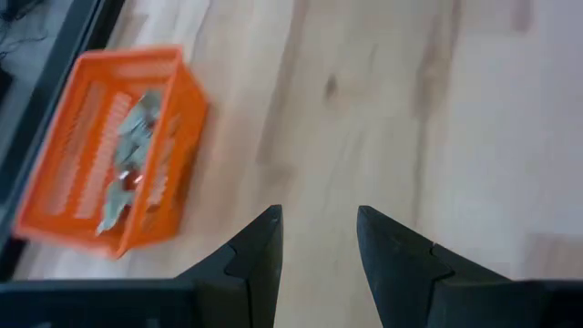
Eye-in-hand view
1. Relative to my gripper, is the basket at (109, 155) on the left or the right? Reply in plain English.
Relative to the end effector, the basket at (109, 155) falls on the left.
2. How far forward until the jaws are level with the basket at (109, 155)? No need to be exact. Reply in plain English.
The basket at (109, 155) lies ahead of the gripper tips, along the gripper axis, by 16 cm.
